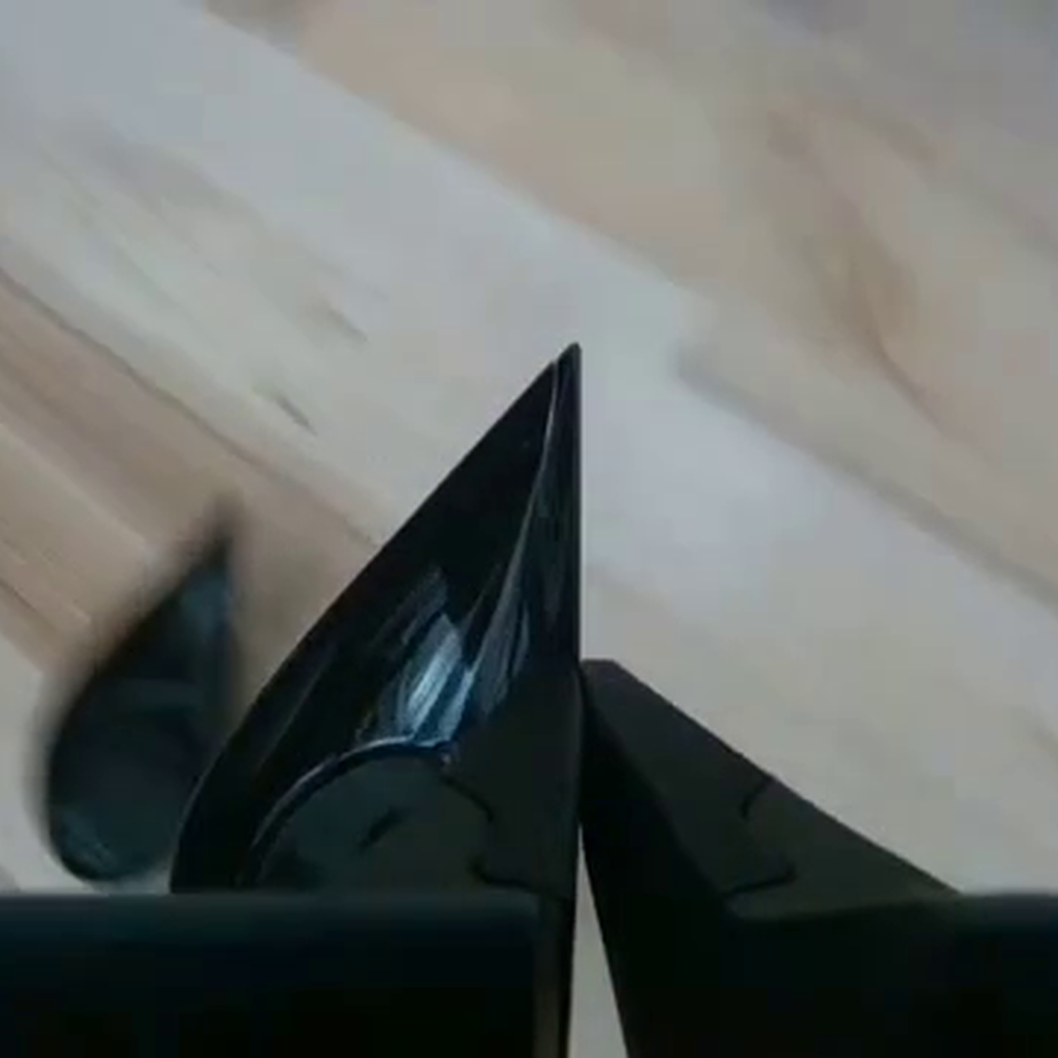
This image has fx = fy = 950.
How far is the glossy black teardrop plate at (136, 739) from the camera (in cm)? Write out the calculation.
Physical size ≈ 9.0 cm
Edge pixels: (76, 875), (228, 531)
Size in the image = √((228 − 76)² + (875 − 531)²) = 376 px
Distance = focal length × physical size / size in the image = 950 × 9.0 / 376 = 22.7 cm
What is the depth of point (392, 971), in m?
0.035
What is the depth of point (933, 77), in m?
0.232
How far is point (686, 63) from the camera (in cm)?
24.3
